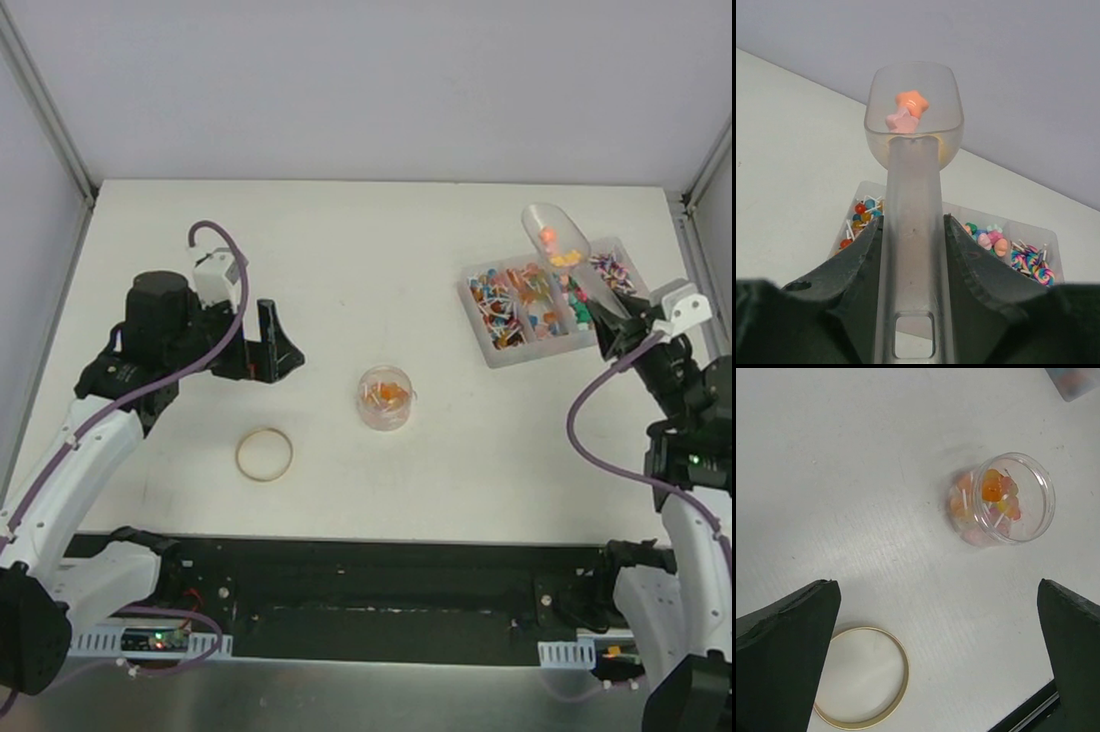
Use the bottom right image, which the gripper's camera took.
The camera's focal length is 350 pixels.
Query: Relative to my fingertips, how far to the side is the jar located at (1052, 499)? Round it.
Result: 4 inches right
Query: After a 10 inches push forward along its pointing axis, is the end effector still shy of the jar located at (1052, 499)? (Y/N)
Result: N
